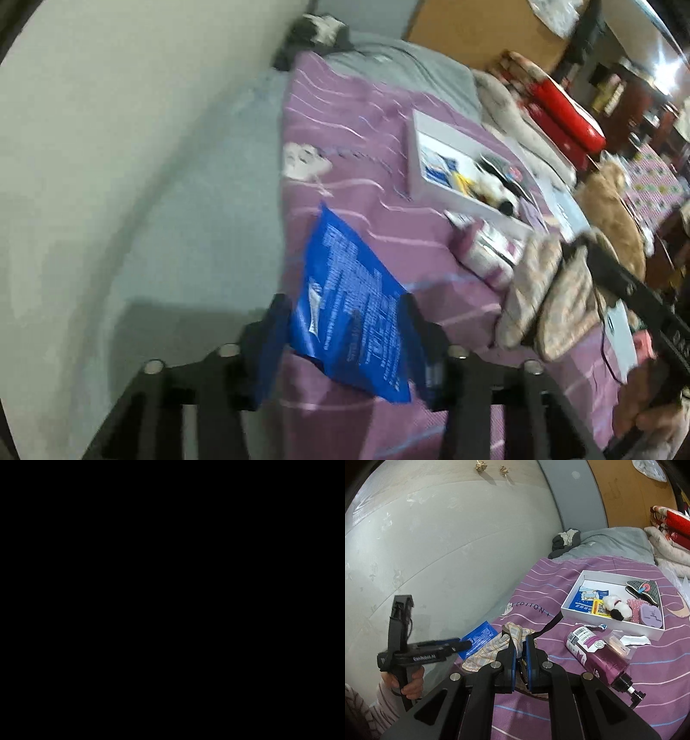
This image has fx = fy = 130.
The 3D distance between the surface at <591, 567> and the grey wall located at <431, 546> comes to 21.9 inches.
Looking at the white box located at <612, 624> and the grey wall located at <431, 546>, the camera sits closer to the white box.
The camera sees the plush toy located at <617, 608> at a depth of 8.8 inches.
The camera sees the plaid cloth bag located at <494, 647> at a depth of 5.4 inches.
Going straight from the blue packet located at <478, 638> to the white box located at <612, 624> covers 11.4 inches.
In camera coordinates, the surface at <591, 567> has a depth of 16.8 inches.
